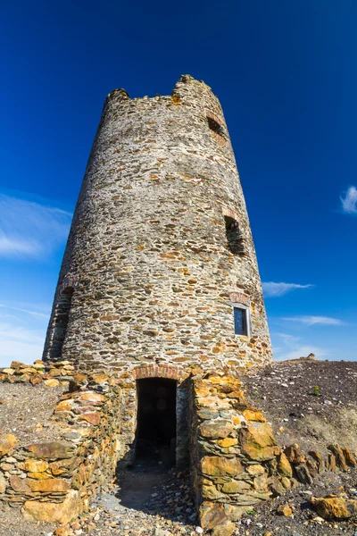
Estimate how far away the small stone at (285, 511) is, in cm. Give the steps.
Edge pixels: (276, 511), (293, 511)
True span ≈ 25.1 cm
Span in the image = 293 - 276 = 17 px
Focal length ≈ 320 px
Depth = focal length · true span / span in the image = 320 · 25.1 / 17 = 472.5 cm
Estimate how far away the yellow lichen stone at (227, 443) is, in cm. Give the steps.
Edge pixels: (217, 445), (237, 439)
True span ≈ 37.0 cm
Span in the image = √((237 - 217)² + (445 - 439)²) = 21 px
Depth = focal length · true span / span in the image = 320 · 37.0 / 21 = 563.8 cm
